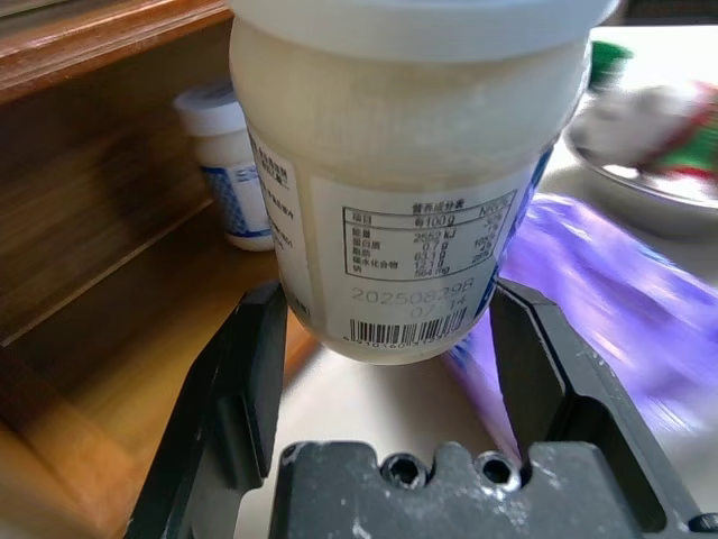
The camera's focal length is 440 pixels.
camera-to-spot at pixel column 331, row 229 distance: 7.2 centimetres
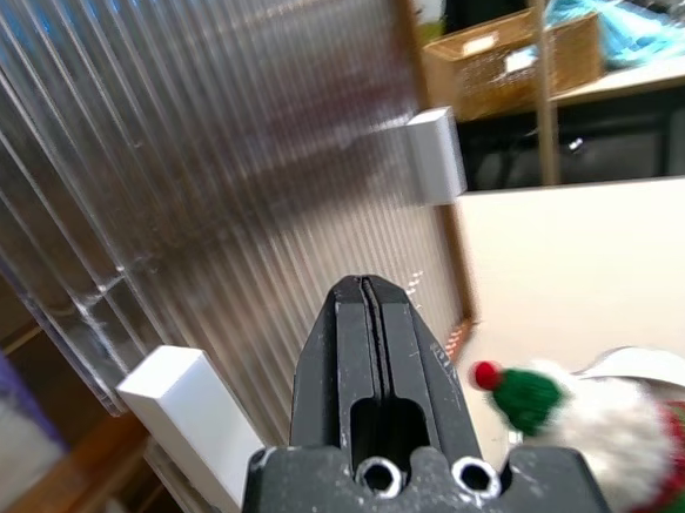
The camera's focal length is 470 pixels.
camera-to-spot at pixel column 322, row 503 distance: 5.0 centimetres
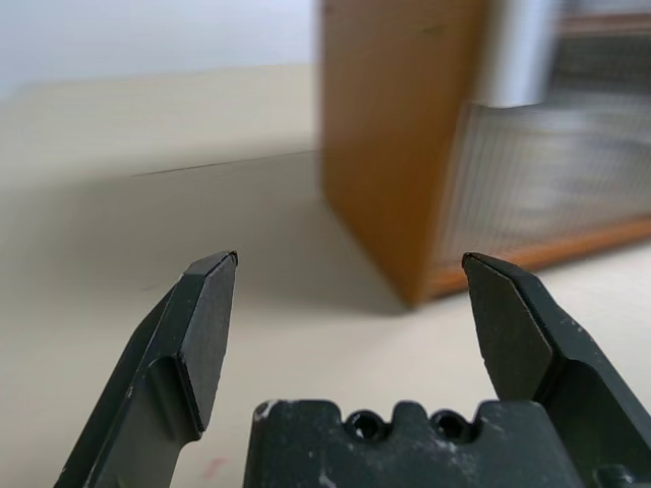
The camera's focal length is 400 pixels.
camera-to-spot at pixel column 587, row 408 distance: 6.6 centimetres
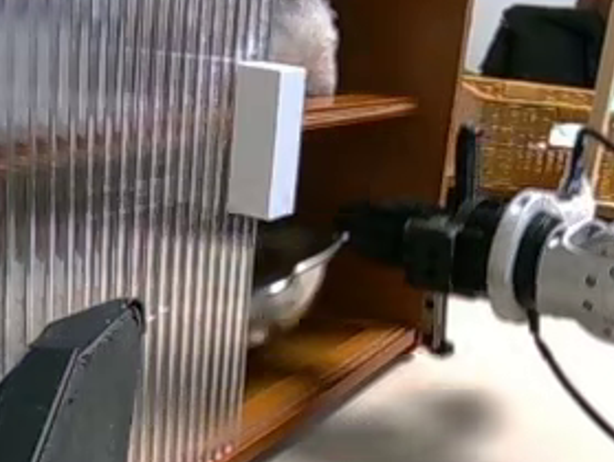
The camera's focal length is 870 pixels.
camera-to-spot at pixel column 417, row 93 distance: 54.9 centimetres
